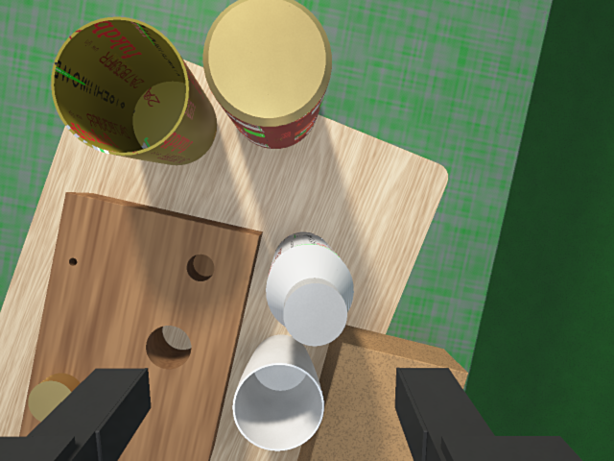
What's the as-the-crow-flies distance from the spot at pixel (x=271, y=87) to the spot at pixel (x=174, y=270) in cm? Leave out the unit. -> 15.6
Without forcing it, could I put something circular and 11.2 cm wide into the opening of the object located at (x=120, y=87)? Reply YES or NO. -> NO.
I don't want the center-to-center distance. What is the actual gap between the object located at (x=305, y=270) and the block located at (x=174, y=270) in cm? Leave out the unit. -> 1.4
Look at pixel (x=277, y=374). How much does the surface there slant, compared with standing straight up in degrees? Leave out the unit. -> 90
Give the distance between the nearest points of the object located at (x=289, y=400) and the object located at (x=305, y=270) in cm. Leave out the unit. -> 3.4
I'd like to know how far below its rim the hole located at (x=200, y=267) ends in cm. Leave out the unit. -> 2.1
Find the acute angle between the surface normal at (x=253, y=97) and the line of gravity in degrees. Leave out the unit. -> 0
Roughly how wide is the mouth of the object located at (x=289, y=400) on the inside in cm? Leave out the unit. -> 6.1
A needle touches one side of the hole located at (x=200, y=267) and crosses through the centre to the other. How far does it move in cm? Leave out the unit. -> 2.1
